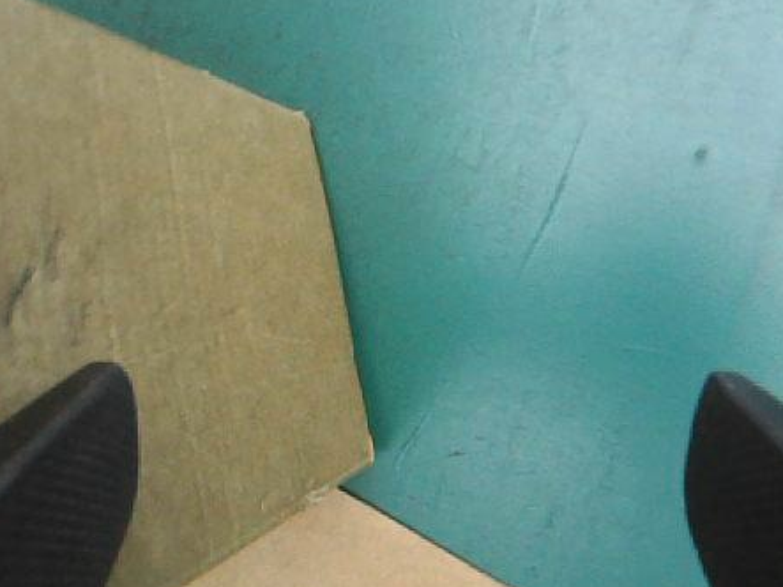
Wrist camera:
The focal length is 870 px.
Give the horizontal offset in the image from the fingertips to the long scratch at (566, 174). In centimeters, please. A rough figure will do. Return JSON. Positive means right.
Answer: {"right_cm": 4}
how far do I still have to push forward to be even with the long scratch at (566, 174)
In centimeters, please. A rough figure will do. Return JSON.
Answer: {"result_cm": 12}
